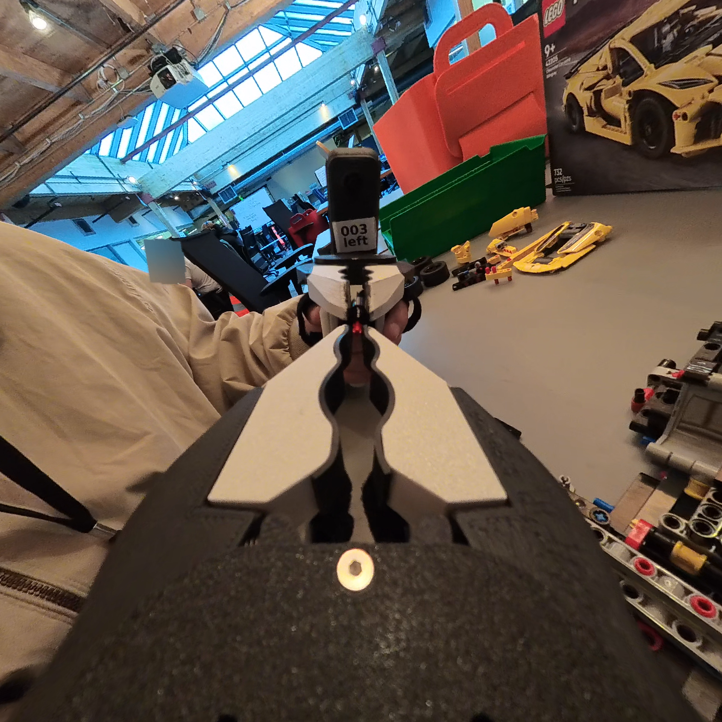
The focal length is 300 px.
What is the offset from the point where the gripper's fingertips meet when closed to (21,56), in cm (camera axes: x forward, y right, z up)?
(296.0, -348.6, 310.9)

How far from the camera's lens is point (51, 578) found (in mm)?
203

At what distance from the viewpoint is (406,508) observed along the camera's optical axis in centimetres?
7.1

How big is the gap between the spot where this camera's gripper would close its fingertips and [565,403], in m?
0.169

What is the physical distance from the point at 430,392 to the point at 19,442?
12.04 inches

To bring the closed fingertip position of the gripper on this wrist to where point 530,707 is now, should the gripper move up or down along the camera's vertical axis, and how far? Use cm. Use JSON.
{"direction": "down", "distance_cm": 5.8}

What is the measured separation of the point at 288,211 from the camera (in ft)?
10.743

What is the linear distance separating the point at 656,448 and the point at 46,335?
433 mm

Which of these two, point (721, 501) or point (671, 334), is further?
point (671, 334)

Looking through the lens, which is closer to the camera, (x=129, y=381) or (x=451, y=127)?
(x=129, y=381)

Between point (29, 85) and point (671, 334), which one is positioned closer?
point (671, 334)

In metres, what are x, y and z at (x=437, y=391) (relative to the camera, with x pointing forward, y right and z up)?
(0.094, 0.024, -0.009)

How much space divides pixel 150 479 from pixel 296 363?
245 mm

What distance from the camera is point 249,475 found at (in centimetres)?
6.9

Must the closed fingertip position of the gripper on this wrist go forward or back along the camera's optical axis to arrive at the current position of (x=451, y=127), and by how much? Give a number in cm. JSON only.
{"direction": "forward", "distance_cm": 49.8}

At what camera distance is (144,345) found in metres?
0.325

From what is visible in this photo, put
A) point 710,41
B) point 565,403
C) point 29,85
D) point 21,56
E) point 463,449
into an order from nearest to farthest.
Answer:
point 463,449
point 565,403
point 710,41
point 21,56
point 29,85

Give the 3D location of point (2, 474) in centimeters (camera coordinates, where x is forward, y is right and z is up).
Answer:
(20.6, -24.4, -7.7)

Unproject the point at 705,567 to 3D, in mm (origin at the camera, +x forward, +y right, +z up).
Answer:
(112, 128, -77)

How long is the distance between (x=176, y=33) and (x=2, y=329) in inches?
216.84

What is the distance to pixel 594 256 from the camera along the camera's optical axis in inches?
13.65

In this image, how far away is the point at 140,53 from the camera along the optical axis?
362.9cm

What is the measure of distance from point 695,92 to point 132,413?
64.5 centimetres

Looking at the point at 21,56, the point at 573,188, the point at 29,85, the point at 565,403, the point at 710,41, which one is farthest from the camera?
the point at 29,85

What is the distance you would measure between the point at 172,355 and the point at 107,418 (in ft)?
0.312

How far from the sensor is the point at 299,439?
78 mm

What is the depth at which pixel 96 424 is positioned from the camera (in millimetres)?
258
